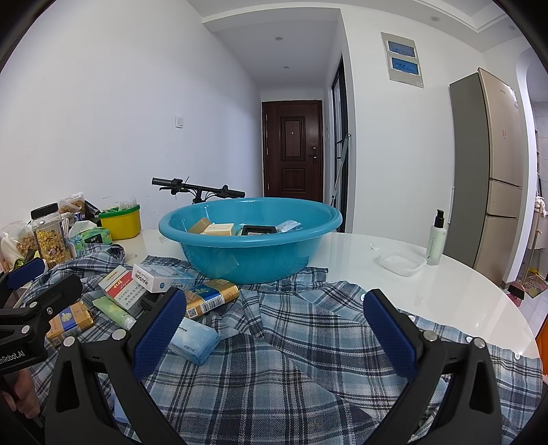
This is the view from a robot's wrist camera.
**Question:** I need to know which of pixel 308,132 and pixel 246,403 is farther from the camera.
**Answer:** pixel 308,132

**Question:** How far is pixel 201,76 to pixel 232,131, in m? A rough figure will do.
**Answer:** approximately 1.0 m

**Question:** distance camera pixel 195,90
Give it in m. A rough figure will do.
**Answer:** approximately 1.4 m

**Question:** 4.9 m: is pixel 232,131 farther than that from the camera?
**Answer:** no

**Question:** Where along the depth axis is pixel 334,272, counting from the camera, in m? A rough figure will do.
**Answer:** approximately 0.4 m

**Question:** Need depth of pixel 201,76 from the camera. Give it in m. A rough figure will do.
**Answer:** approximately 1.4 m

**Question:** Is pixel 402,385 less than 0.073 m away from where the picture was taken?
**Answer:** no

